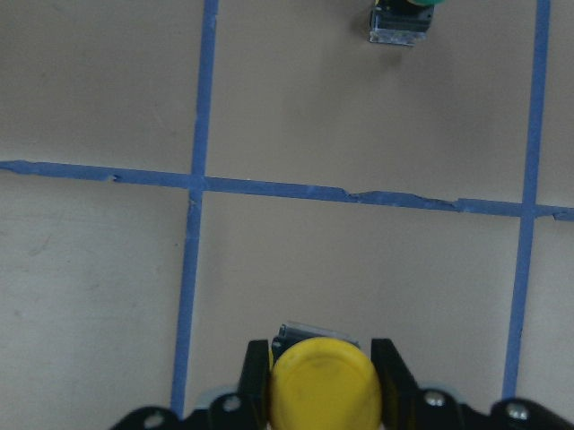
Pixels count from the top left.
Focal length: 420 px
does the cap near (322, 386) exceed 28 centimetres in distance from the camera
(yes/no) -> No
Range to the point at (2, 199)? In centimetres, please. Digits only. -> 29.4
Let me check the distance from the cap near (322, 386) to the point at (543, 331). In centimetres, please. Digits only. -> 23.9
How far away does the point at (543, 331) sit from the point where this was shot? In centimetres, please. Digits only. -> 30.2
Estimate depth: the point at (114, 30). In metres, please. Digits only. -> 0.291
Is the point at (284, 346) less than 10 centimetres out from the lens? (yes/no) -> No
